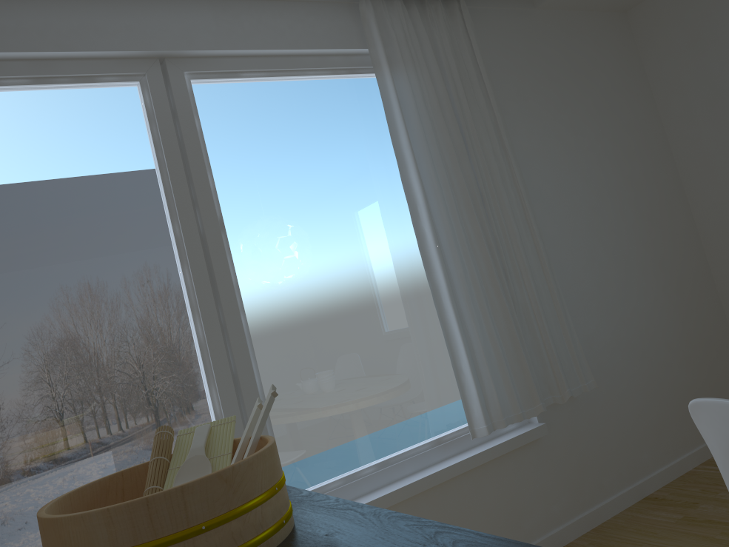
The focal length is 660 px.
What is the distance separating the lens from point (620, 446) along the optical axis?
134 inches

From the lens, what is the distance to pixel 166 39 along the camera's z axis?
258 centimetres

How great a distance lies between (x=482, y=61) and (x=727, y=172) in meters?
1.70

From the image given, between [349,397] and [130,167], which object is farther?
[349,397]

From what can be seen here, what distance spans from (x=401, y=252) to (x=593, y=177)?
4.47 ft

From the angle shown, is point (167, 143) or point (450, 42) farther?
point (450, 42)

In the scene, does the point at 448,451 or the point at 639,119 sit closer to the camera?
the point at 448,451

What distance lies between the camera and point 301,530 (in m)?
1.06

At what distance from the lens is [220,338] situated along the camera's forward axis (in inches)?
100.0

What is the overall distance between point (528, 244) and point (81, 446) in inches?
85.1

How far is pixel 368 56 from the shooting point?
314cm

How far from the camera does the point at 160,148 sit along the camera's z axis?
2573mm

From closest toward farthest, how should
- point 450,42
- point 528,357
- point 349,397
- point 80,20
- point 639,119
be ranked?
point 80,20, point 349,397, point 528,357, point 450,42, point 639,119

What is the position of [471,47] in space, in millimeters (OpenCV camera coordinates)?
(560, -1179, 3344)

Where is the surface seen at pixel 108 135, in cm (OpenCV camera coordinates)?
(-99, -53, 250)

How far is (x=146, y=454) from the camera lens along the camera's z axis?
93.4 inches

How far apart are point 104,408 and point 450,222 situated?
5.34ft

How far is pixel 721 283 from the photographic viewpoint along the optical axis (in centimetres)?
402

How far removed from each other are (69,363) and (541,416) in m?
2.10

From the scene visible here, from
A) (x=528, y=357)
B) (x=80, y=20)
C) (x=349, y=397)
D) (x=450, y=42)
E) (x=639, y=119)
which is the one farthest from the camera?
(x=639, y=119)

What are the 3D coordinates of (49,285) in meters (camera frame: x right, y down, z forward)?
(-1.11, 0.04, 2.31)

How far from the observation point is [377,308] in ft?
9.67

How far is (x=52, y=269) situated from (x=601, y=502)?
2686 mm
